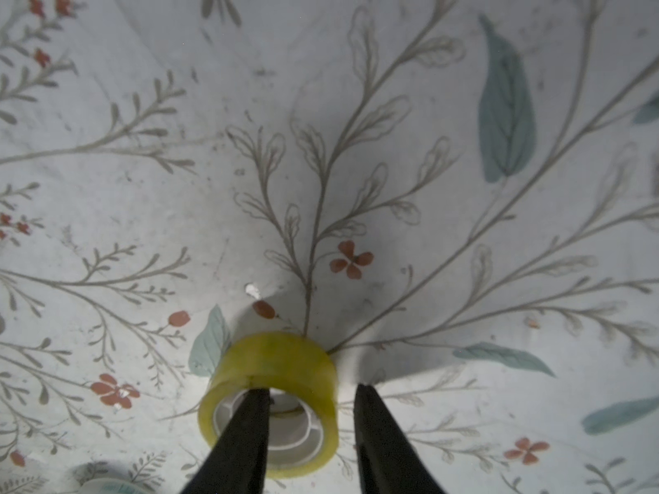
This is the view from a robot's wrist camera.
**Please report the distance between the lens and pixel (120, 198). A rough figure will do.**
It's roughly 8 centimeters from the lens.

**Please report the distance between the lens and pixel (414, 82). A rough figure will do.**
It's roughly 7 centimeters from the lens.

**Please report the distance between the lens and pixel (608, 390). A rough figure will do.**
It's roughly 10 centimeters from the lens.

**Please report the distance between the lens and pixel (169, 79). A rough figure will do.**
It's roughly 7 centimeters from the lens.

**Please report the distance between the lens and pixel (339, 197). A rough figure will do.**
It's roughly 8 centimeters from the lens.

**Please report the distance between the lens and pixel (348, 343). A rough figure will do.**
It's roughly 10 centimeters from the lens.

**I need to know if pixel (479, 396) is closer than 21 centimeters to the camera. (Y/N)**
Y

